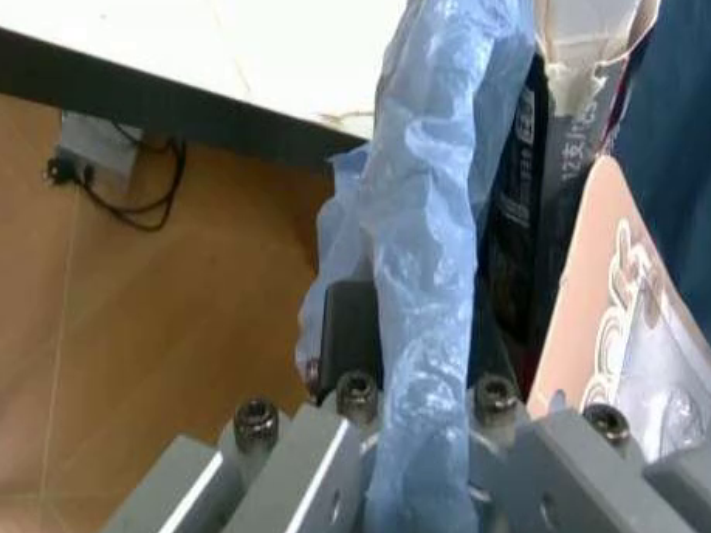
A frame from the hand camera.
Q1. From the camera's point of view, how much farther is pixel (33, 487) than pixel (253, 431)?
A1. about 0.666 m

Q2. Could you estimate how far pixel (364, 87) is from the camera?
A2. about 0.260 m

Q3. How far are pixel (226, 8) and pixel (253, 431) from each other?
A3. about 0.187 m

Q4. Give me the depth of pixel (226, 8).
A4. about 0.236 m

